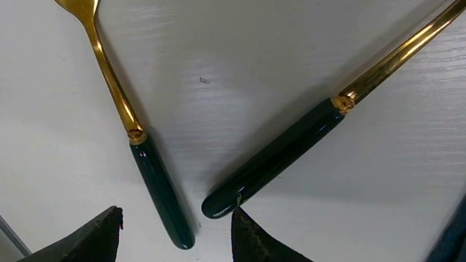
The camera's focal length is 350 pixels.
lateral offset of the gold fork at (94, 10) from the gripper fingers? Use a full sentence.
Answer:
Measured sideways from the fingers, the position of the gold fork at (94, 10) is 2.7 centimeters left.
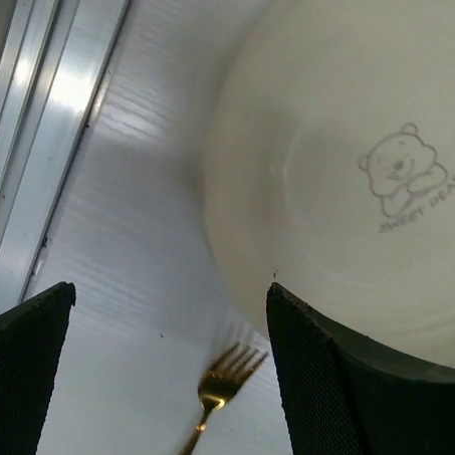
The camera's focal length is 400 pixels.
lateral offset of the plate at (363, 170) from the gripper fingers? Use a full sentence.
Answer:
Measured sideways from the fingers, the position of the plate at (363, 170) is 9.0 centimeters right.
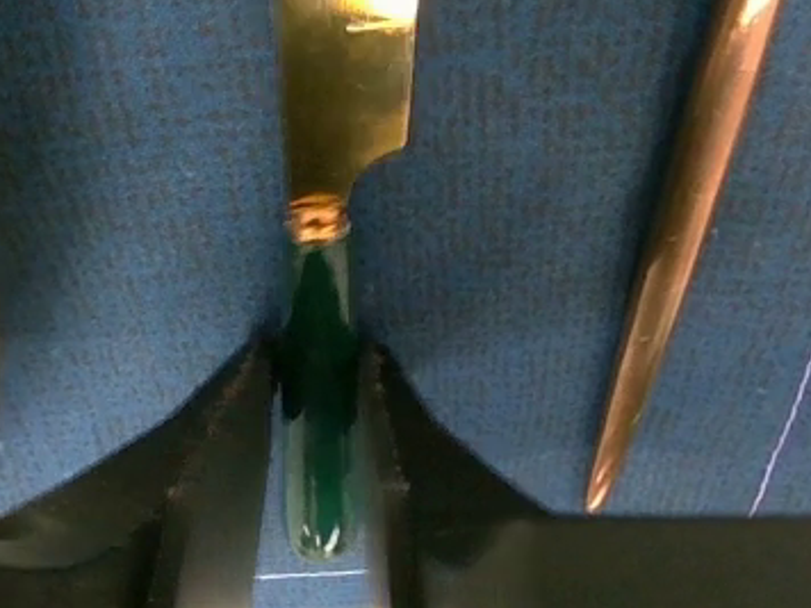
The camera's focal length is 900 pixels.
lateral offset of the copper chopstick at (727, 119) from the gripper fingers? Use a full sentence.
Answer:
Measured sideways from the fingers, the position of the copper chopstick at (727, 119) is 5.3 centimeters right.
